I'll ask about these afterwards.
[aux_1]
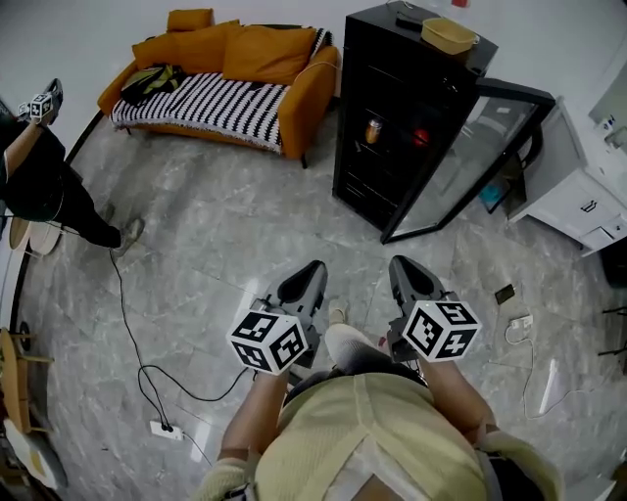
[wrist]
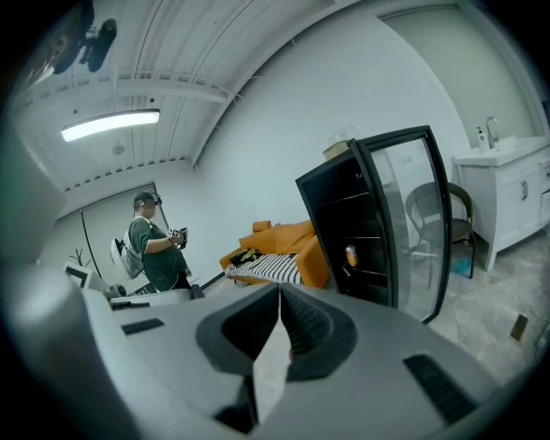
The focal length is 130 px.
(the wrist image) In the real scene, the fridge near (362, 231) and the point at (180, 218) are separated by 2.97 metres, point to point.
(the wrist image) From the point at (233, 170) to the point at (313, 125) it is 1.38 metres.
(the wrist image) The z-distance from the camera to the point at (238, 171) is 1.88 metres.
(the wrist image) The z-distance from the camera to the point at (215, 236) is 2.67 metres.
